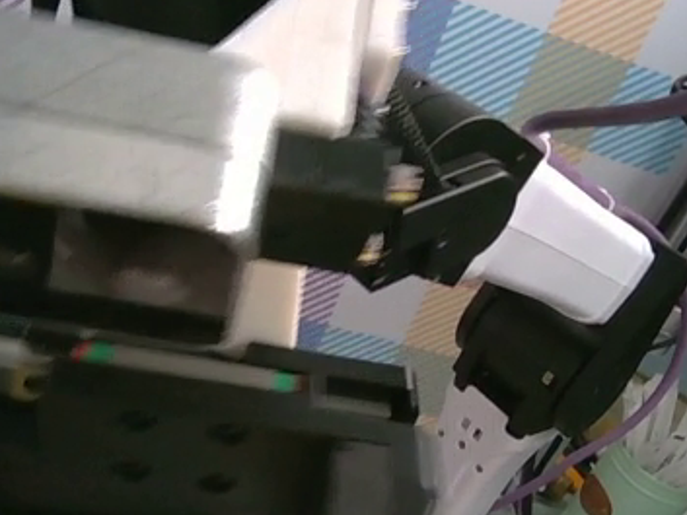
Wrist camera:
How far off is the point at x=191, y=158 from whoever took this picture?
Answer:
I'd say 81 millimetres.
Work out how far the point at x=559, y=43 is from the camera's viewpoint.
Answer:
Its depth is about 758 millimetres.
What is the distance between the camera and the point at x=57, y=170?
Answer:
Estimated at 78 millimetres.
